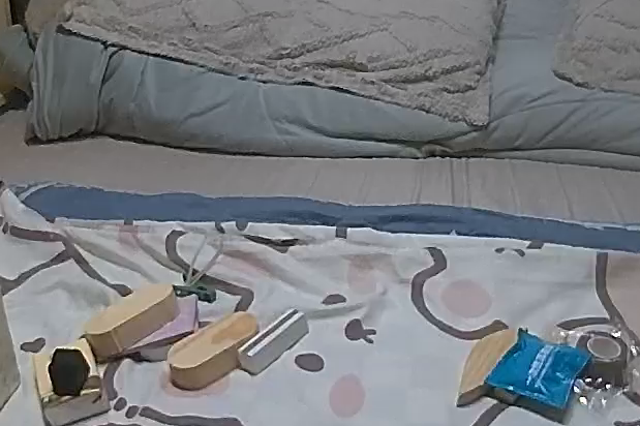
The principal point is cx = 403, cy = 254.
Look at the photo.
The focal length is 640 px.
Give three numbers, x, y, z, in inches: the position of the blue packet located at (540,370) relative to the camera, with axes x right, y down, z forward. Answer: (3.9, 3.0, 19.1)
